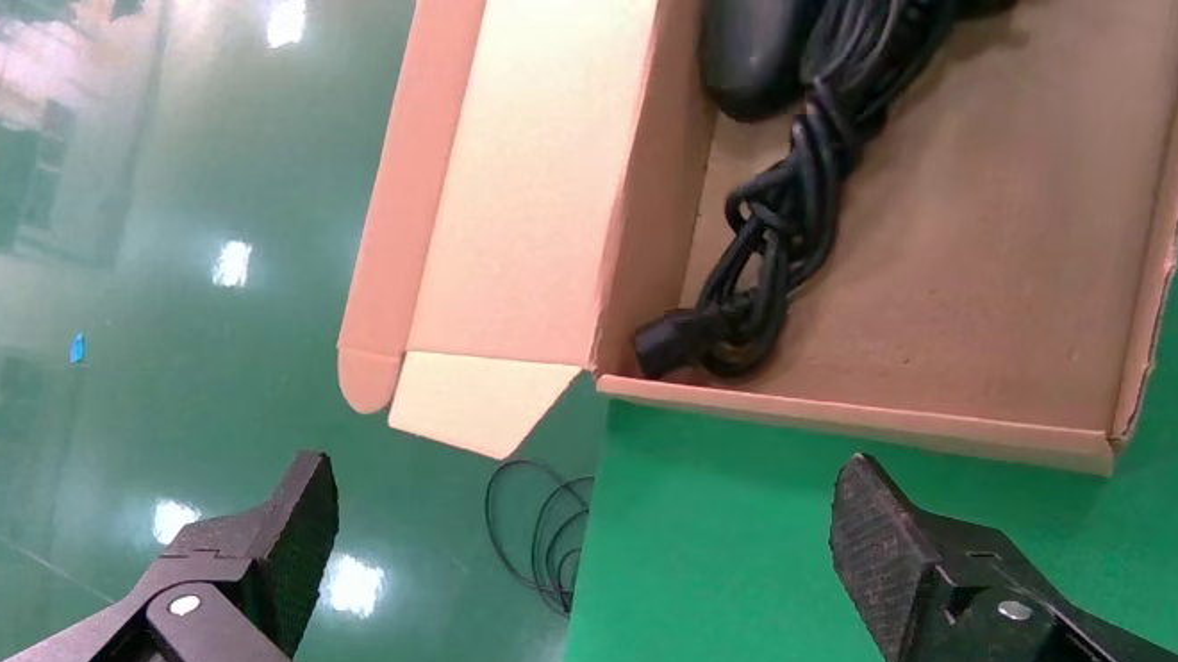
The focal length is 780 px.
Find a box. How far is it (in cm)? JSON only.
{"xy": [1028, 232], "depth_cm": 26.9}
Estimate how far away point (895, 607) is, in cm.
12.9
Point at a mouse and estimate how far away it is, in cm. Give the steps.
Location: (752, 54)
Edge pixels: (700, 60), (798, 60)
Apparent span = 798 - 700 = 98 px
True span ~ 4.0 cm
Distance from the camera = focal length * true span / apparent span = 780 * 4.0 / 98 = 31.8 cm
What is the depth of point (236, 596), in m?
0.114
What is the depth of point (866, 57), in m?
0.291
